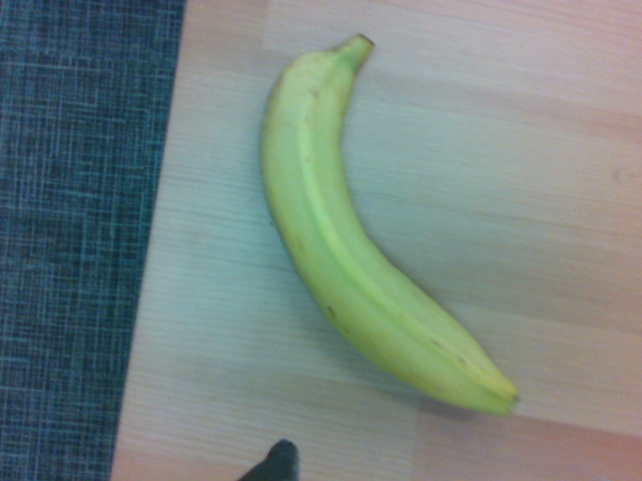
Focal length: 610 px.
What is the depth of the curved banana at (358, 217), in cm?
25.6
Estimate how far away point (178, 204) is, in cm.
28.1
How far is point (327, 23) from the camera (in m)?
0.291
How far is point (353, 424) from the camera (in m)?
0.271
